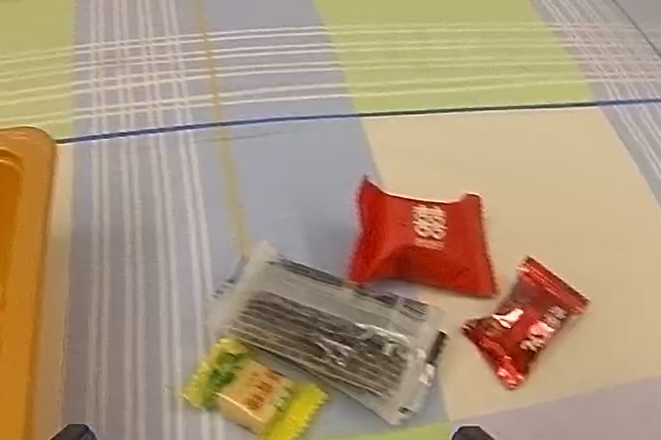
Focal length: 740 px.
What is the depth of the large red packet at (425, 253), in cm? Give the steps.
Actual size: about 3.6 cm
Edge pixels: (421, 285), (432, 201)
Size in pixels = sqrt((432 - 421)^2 + (285 - 201)^2) = 85 px
Depth = focal length * actual size / size in pixels = 740 * 3.6 / 85 = 31.3 cm
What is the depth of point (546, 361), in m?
0.291
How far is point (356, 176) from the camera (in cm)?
35.4
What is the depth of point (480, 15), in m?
0.444
